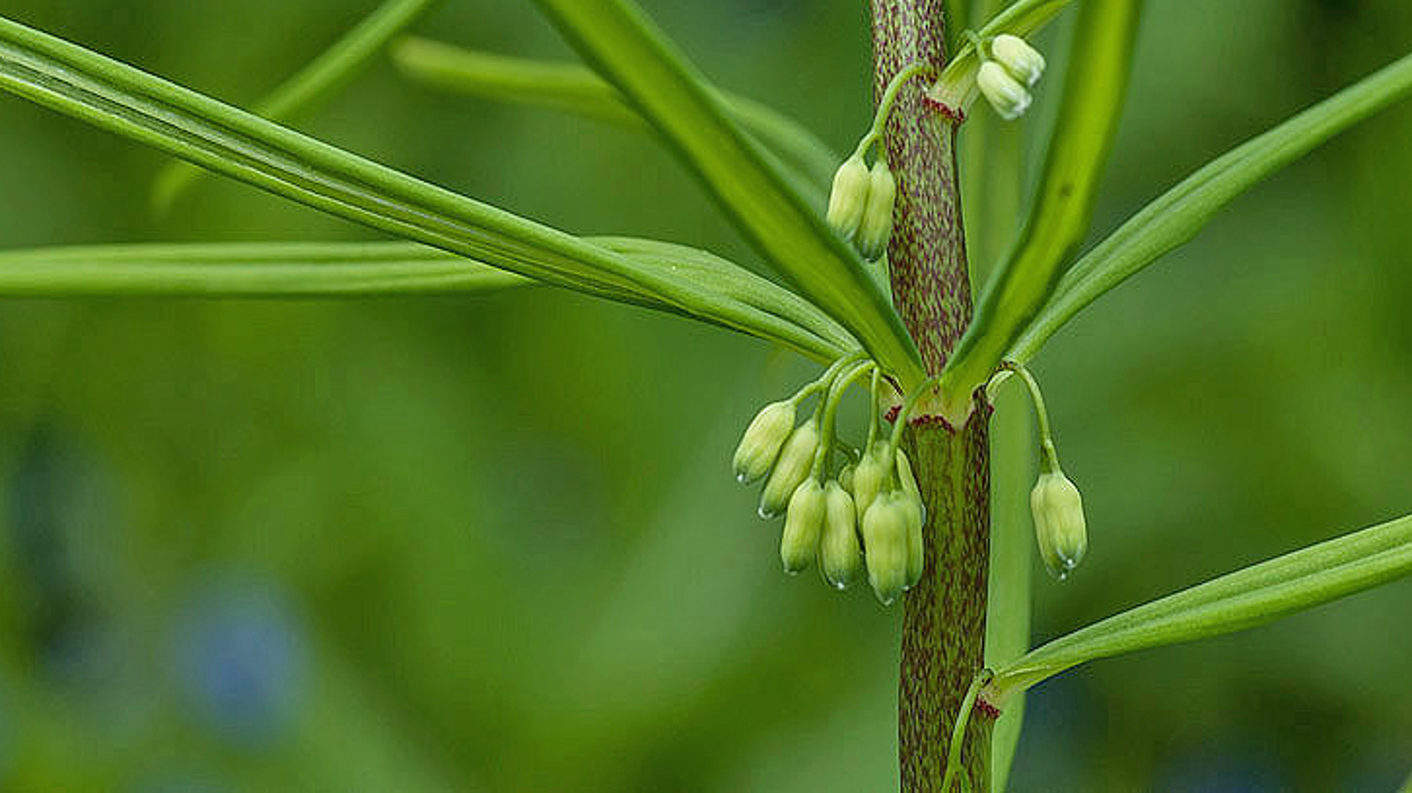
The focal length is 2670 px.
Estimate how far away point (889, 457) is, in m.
0.205
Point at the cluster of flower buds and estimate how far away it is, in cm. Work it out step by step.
Position in the image: (841, 498)
Opposite edges: (784, 399), (897, 593)
Size in the image = √((897 − 784)² + (593 − 399)²) = 225 px
Real size ≈ 1.8 cm
Distance = focal length × real size / size in the image = 2670 × 1.8 / 225 = 21.4 cm
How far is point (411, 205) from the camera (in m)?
0.187
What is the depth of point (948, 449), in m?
0.210
